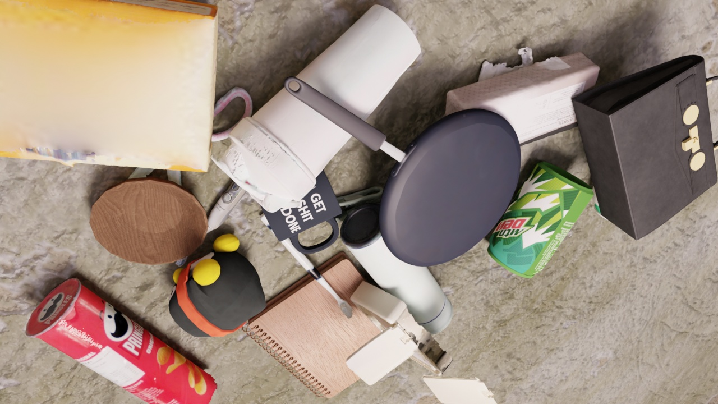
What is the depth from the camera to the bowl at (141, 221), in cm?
55.5
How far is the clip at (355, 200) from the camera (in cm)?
63.8
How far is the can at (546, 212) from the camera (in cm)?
70.2
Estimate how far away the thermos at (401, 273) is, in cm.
67.3
